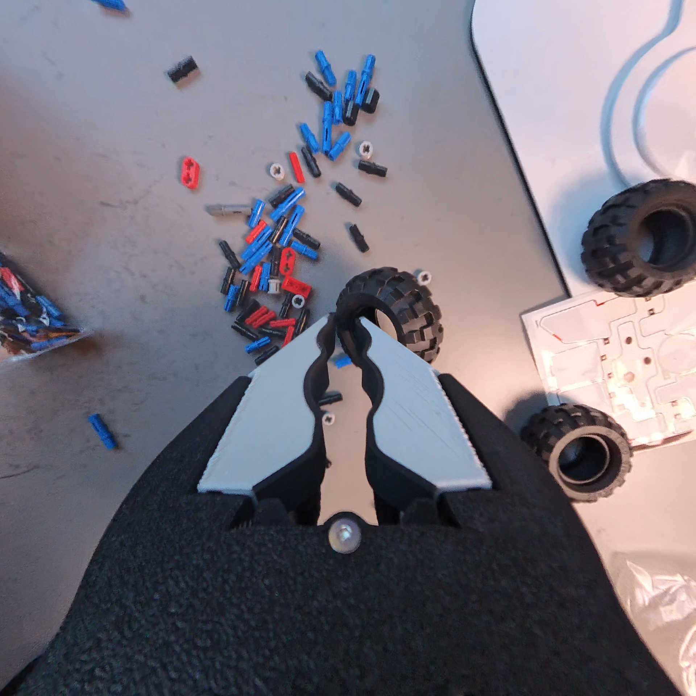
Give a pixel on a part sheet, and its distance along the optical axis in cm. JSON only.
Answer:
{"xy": [621, 357], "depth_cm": 17.2}

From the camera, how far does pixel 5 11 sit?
0.155 m

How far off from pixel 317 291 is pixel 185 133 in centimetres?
11.3

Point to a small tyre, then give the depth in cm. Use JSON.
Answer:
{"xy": [580, 452], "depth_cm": 17.6}

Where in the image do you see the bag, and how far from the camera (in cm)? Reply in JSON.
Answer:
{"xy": [30, 320], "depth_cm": 16.8}

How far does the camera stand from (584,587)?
4.9cm

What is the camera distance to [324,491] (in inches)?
7.53

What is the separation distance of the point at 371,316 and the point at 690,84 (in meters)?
0.195

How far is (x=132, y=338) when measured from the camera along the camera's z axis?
0.179 m

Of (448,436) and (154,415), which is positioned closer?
(448,436)

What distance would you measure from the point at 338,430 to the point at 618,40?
256 mm

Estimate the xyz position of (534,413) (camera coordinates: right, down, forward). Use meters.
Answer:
(0.116, 0.040, 0.182)

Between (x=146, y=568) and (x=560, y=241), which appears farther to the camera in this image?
(x=560, y=241)

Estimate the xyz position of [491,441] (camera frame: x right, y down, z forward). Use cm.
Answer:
(3.6, 2.4, 7.4)

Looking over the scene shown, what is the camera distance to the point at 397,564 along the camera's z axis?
0.048m

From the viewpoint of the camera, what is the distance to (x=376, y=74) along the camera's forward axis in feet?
0.514

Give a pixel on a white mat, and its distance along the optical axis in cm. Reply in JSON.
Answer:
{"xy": [546, 94], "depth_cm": 15.4}

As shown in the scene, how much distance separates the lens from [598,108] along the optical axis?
0.505 ft

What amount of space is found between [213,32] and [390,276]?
0.541 feet

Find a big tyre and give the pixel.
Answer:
(640, 237)

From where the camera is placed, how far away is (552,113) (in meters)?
0.155
